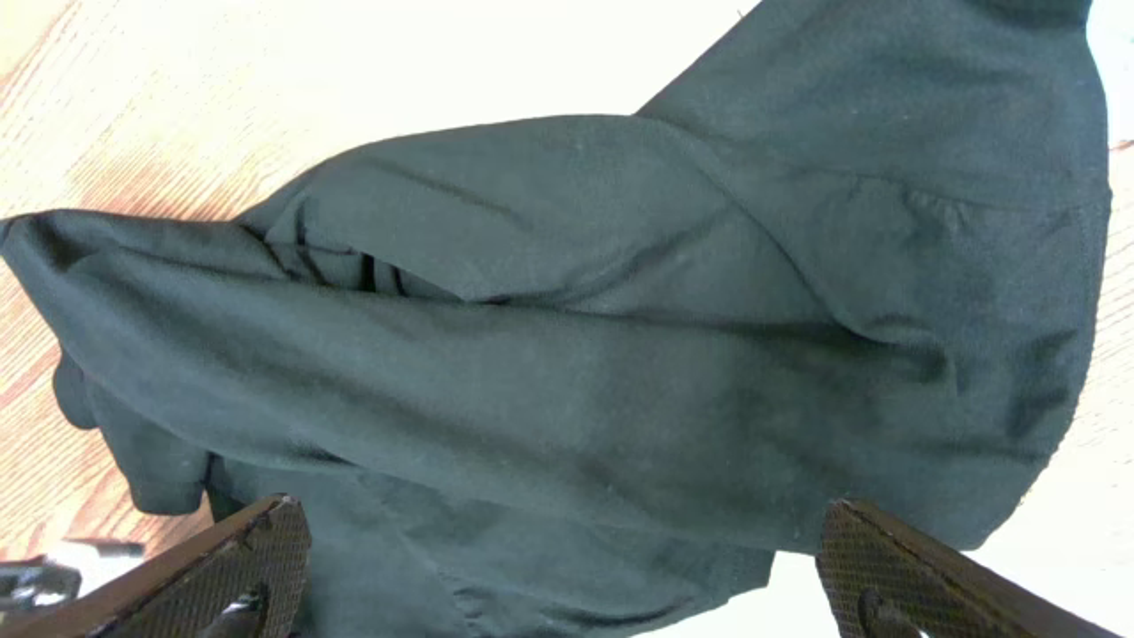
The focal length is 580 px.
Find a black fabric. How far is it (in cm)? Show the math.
Location: (573, 339)
Edge pixels: (121, 466), (1106, 212)
Span in pixels = √((1106 − 121)² + (466 − 212)²) = 1017 px
Actual span ≈ 51.6 cm
Distance from the camera = focal length × actual span / span in pixels = 580 × 51.6 / 1017 = 29.4 cm
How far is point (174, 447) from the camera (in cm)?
33.1
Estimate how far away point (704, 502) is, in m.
0.289
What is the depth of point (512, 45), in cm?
30.0
